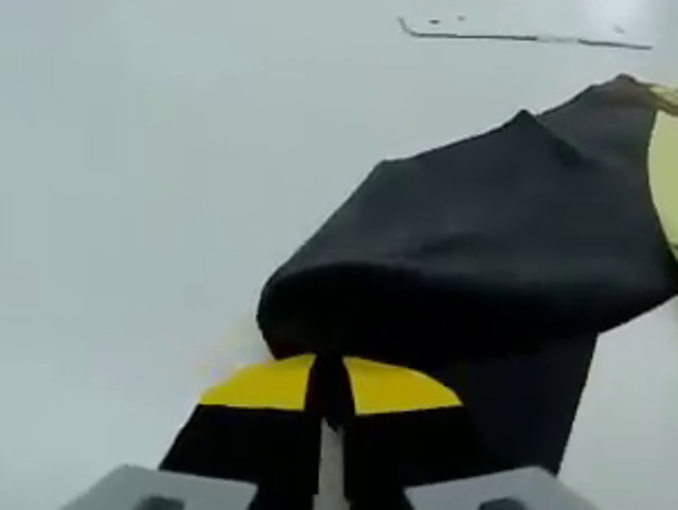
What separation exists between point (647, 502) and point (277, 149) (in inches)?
9.38

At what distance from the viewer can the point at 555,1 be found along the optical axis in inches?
19.67

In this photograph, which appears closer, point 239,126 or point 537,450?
point 537,450

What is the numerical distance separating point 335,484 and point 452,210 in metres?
0.122

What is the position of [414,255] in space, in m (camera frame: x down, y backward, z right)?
(0.000, -0.176, 0.028)

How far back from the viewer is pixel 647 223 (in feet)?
0.679

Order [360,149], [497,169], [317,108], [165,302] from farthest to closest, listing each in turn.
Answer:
1. [317,108]
2. [360,149]
3. [497,169]
4. [165,302]

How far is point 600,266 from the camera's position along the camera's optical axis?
0.184 m

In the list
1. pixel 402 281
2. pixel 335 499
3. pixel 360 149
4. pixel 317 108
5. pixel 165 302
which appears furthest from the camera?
pixel 317 108

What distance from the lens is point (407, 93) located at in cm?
29.7

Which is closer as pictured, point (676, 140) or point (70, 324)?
point (70, 324)

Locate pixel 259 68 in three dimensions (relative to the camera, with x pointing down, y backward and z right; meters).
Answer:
(-0.133, -0.318, -0.058)

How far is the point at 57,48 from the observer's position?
35.0cm

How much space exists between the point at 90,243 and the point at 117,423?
0.090m

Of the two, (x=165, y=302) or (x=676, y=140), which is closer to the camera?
(x=165, y=302)

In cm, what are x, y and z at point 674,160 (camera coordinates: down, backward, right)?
(-4.9, -24.9, 22.0)

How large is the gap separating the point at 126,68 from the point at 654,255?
370 mm

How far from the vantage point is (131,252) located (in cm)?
19.3

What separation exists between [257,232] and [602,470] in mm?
169

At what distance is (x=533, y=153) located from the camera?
9.48 inches

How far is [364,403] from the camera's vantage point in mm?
99

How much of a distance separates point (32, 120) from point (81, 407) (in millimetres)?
223

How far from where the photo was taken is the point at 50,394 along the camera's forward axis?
0.469ft
